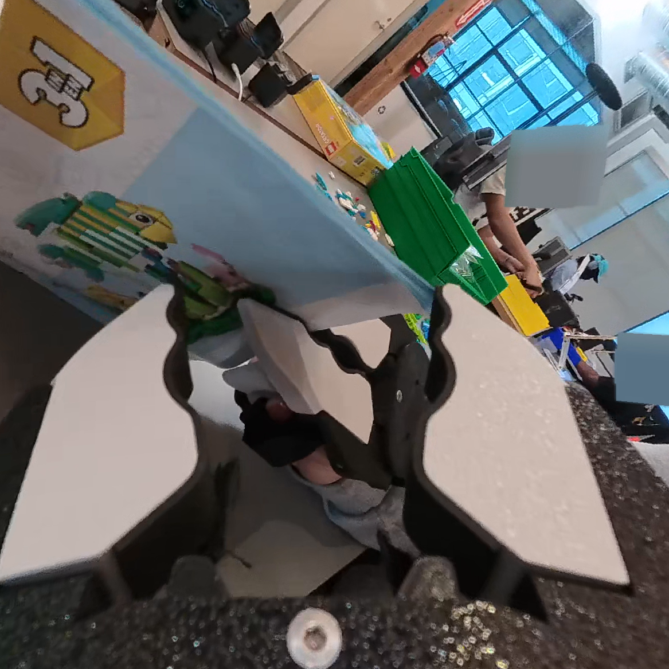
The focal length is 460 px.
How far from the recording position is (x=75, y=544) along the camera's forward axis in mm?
61

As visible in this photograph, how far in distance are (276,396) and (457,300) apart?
12.2 cm

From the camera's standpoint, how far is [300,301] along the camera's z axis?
168mm

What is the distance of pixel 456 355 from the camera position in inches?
3.89

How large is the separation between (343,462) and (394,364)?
0.207ft

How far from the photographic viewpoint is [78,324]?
0.797 ft

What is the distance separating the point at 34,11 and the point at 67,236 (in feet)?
0.28

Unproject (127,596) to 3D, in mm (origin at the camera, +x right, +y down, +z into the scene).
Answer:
(-29, 37, 65)

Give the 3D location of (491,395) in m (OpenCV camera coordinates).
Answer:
(0.029, 0.011, 0.089)

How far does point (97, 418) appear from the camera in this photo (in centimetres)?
8.0

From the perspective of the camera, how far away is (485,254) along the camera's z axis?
100.8 cm

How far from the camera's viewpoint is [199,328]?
0.638 ft

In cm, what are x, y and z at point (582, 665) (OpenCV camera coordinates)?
(2.6, 3.4, 5.1)

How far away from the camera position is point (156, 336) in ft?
0.33

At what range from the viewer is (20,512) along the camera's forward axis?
0.211ft
